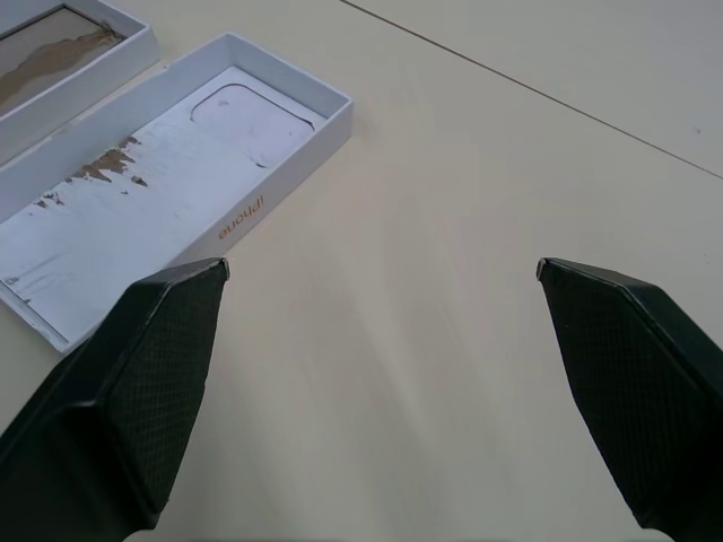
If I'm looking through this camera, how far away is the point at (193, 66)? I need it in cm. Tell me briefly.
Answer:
The distance from the camera to the point at (193, 66) is 25.3 centimeters.
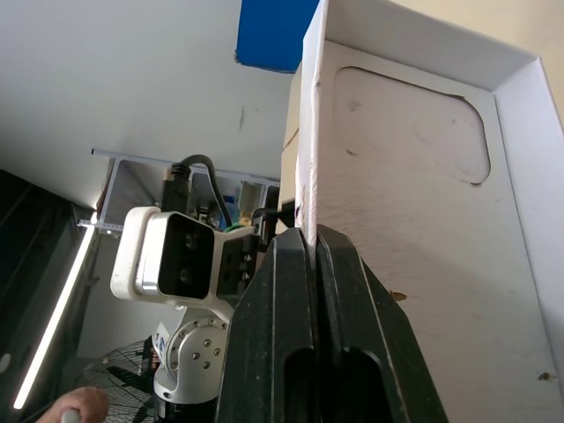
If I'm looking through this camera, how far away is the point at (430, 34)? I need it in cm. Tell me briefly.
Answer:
The distance from the camera to the point at (430, 34) is 14.0 centimeters.
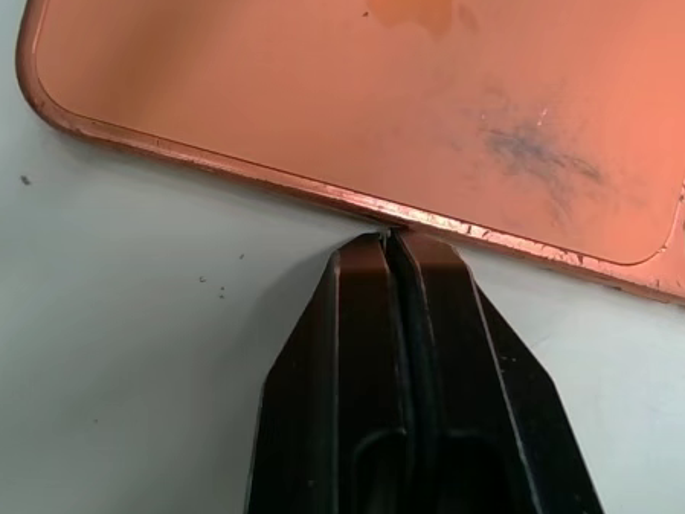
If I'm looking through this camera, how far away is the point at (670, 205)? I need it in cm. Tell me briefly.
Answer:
The distance from the camera to the point at (670, 205) is 10.0 centimeters.
